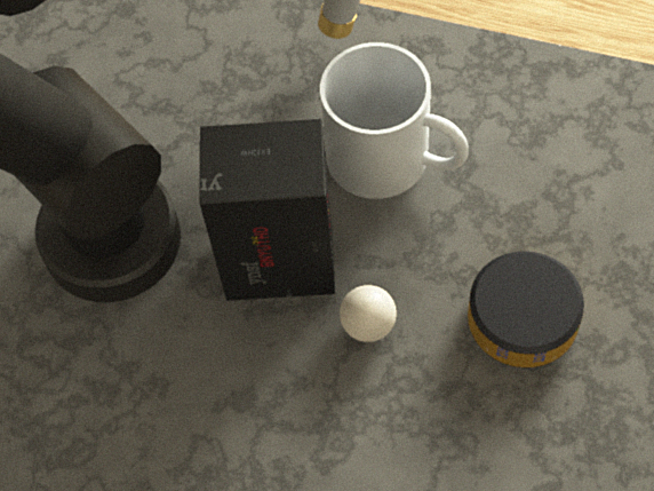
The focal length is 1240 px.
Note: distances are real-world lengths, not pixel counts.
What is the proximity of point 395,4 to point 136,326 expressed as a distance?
47.39 inches

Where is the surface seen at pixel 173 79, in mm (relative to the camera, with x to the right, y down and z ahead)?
(-134, -144, 1079)

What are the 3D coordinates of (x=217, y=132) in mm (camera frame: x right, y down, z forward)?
(-76, -79, 867)

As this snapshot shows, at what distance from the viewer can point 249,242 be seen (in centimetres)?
89.2

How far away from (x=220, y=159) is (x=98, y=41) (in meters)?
0.30

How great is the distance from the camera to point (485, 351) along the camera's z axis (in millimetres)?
940

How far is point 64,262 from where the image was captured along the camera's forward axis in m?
0.96

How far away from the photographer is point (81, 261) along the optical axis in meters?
0.96

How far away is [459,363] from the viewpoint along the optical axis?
0.94 metres

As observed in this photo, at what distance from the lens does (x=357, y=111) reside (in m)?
1.04

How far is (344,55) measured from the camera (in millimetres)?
965

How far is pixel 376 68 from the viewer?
99.2cm

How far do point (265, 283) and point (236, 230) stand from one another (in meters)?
0.09

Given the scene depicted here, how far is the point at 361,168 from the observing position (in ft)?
3.20

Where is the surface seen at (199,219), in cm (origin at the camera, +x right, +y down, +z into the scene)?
(-10.4, -2.1, 101.3)

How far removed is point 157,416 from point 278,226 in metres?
0.18
